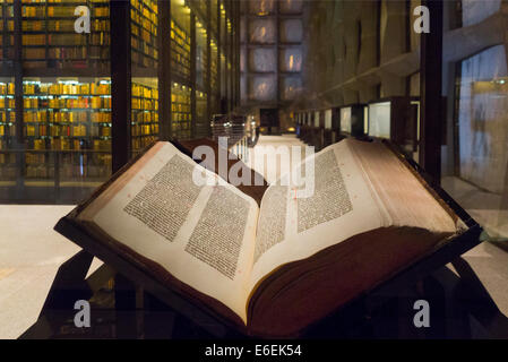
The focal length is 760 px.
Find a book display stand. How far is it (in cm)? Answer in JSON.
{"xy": [195, 318], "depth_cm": 102.7}
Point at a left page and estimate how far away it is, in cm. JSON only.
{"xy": [182, 224], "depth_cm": 115.2}
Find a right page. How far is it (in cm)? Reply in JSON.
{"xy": [316, 210], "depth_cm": 113.2}
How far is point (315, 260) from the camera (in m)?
1.013
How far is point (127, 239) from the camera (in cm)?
103.7
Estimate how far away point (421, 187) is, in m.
1.146
